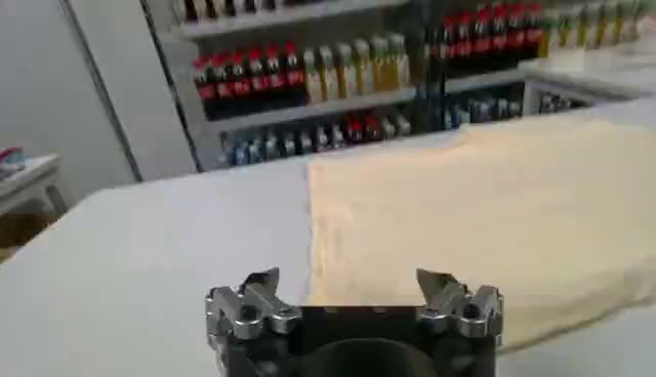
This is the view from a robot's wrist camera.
Which object, point x=376, y=95 or point x=33, y=318, has more distance to the camera?
Point x=376, y=95.

What distance separates point x=62, y=284 from point x=186, y=126?
~3.1 ft.

Please estimate how far point x=33, y=318 lies from point x=376, y=95.
~4.0 ft.

is point x=186, y=126 more distant from the lens than point x=124, y=60
(yes/no)
No.

